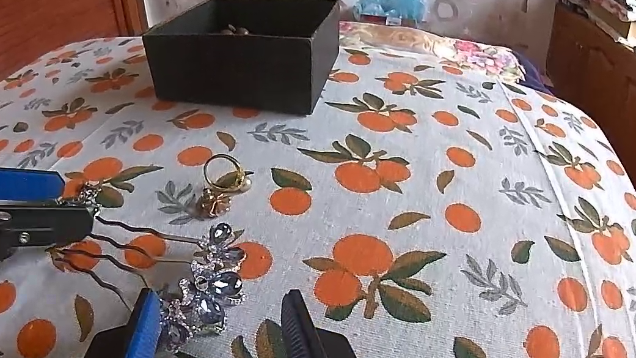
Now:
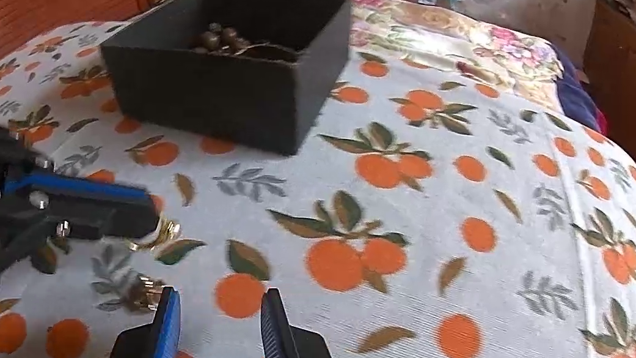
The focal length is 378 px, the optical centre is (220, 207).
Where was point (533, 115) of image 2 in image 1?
[492, 85]
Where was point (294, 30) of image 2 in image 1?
[296, 28]
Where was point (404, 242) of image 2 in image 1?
[406, 162]
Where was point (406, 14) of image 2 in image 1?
[374, 36]
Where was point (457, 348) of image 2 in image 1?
[464, 223]
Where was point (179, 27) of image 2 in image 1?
[198, 31]
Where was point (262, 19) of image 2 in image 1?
[265, 25]
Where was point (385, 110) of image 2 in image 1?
[373, 85]
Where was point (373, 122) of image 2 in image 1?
[366, 93]
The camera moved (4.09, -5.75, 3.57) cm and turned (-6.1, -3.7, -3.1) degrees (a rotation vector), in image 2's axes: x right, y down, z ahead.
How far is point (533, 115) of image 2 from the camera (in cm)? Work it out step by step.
In image 1: (492, 85)
Lens distortion: too large to triangulate
Estimated depth ≈ 20.3 cm
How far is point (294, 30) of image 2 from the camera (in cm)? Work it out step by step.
In image 1: (296, 28)
Lens distortion: too large to triangulate
Estimated depth ≈ 26.3 cm
